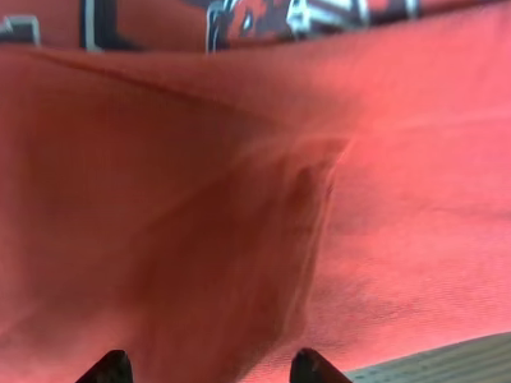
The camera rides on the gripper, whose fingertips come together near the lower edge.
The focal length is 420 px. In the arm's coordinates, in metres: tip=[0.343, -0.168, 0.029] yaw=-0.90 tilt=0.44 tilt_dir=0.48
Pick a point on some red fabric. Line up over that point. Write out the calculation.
Red fabric: pixel (339, 195)
Where the gripper would land: (199, 328)
Error right in the image ≈ 0.044 m
Error up in the image ≈ 0.043 m
Image right, in the arm's axes = (cos(yaw), sin(yaw)) = (cos(-0.90), sin(-0.90)) = (0.622, -0.783)
Image up, in the arm's axes = (-sin(yaw), cos(yaw)) = (0.783, 0.622)
Move = error right × image right + error up × image up = 0.044 × (0.622, -0.783) + 0.043 × (0.783, 0.622) = (0.061, -0.008) m
New position = tip + move = (0.343, -0.168) + (0.061, -0.008) = (0.404, -0.176) m
Length of the move = √(0.061² + (-0.008)²) = 0.062 m
Lined up already (within 0.02 m)? 0.062 ≥ 0.02, so no
